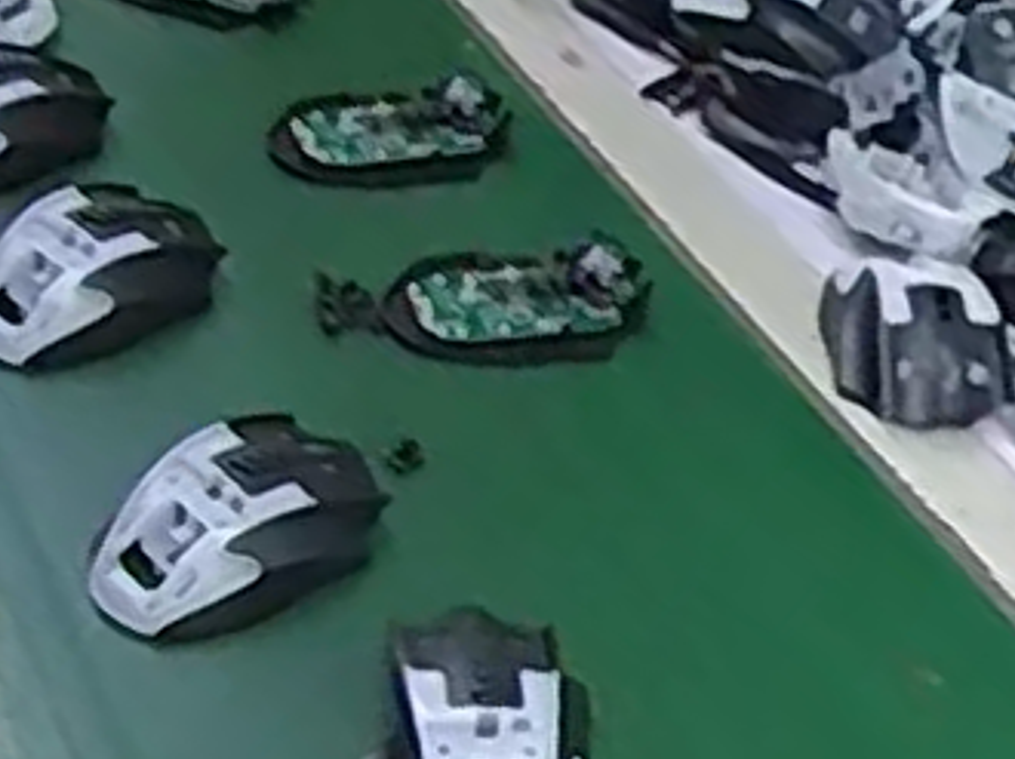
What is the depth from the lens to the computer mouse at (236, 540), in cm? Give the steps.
Edges: (90, 600), (362, 454)
Actual span across the line of sight ≈ 11.4 cm
Span in pixels = √((362 - 90)² + (600 - 454)²) = 309 px
Focal length ≈ 1780 px
Depth = focal length × actual span / span in pixels = 1780 × 11.4 / 309 = 65.7 cm
